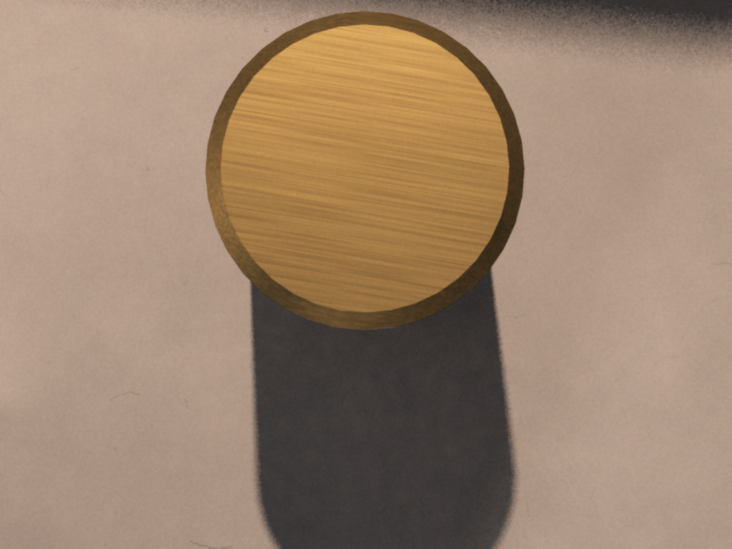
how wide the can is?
7.3 cm
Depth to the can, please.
28.7 cm
